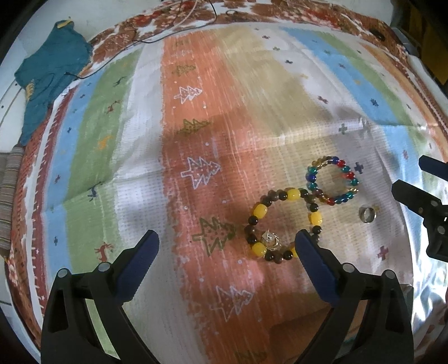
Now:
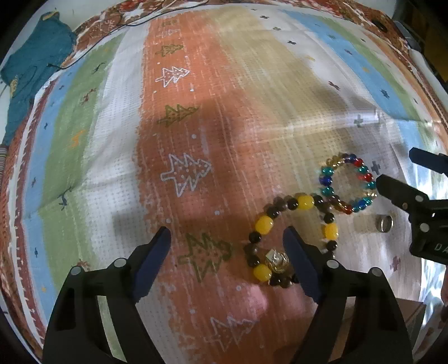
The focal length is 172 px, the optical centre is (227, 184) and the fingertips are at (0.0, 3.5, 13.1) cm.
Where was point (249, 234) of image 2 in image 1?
[249, 218]
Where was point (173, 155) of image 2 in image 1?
[190, 158]
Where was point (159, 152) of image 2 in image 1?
[180, 155]
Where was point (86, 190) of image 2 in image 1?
[116, 183]
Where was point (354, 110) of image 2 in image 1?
[338, 120]
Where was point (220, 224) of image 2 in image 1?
[226, 210]
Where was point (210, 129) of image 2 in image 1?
[220, 139]
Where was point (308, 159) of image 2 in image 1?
[297, 161]
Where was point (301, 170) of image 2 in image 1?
[290, 170]
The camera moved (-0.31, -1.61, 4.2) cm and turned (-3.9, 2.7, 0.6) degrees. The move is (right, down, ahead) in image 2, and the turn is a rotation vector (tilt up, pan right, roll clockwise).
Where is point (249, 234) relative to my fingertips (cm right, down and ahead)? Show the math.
Same point in image 1: (249, 218)
Lens distortion: small
Without the rotation = (249, 218) rotated by (3.9, -2.7, -0.6) degrees = (241, 206)
Shift in y = 206 - 234 = -28 px
Pixels from centre = 206 - 184 = 22 px
Depth = (focal length · move down - pixels from centre · move ahead) / shift = (172 · (-1.61) - 22 · 4.2) / (-28) = (-276.92 - 92.4) / (-28) = -369.32 / (-28) = 13.2 cm
Right of the camera ≈ 1.8 cm
Down from the camera ≈ 4.0 cm
From the fingertips = (right, down, depth) - fingertips = (1.8, 4.0, 13.2) - (0.0, 3.5, 13.1) = (1.8, 0.5, 0.1) cm
Between the fingers? yes
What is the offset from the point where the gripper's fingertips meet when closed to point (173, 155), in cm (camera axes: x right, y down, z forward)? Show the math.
Same point in image 1: (190, 158)
Lens distortion: small
Without the rotation = (190, 158) rotated by (3.9, -2.7, -0.6) degrees = (181, 146)
Shift in y = 146 - 155 = -9 px, too small to triangulate
Depth by eye ≈ 13.9 cm
Right of the camera ≈ -4.5 cm
Down from the camera ≈ -2.5 cm
From the fingertips = (right, down, depth) - fingertips = (-4.5, -2.5, 13.9) - (0.0, 3.5, 13.1) = (-4.5, -6.0, 0.8) cm
Between the fingers? no
